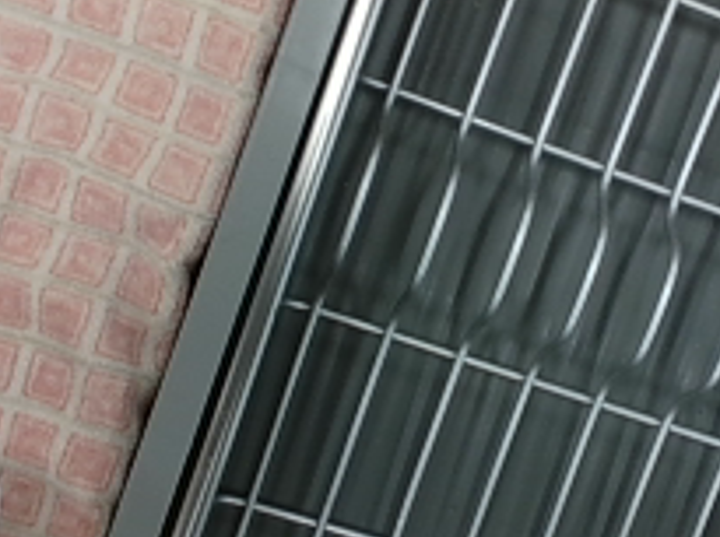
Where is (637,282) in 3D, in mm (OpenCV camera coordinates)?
(118, 6, 449)

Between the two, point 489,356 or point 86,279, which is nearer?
point 86,279

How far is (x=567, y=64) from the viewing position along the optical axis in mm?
430

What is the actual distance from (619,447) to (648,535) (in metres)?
0.04

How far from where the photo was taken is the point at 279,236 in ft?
1.17

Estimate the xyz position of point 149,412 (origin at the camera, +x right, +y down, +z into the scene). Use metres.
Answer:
(-0.074, 0.051, 0.386)

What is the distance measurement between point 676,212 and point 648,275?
0.03m

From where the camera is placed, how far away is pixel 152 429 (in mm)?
360

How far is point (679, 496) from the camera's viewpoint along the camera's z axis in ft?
1.50

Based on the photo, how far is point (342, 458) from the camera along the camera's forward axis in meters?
0.44

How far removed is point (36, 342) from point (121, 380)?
32 millimetres

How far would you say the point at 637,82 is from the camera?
44.3cm

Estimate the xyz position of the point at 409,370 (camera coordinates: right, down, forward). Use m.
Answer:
(0.021, 0.043, 0.448)

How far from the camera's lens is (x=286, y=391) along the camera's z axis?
1.447 feet

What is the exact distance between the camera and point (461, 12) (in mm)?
439

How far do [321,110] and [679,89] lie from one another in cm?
17.6

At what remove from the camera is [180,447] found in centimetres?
36.1

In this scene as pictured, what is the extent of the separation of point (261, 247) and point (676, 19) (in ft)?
0.68

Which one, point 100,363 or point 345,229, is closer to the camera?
point 100,363

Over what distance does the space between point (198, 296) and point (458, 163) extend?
132 mm

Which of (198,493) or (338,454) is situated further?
(338,454)
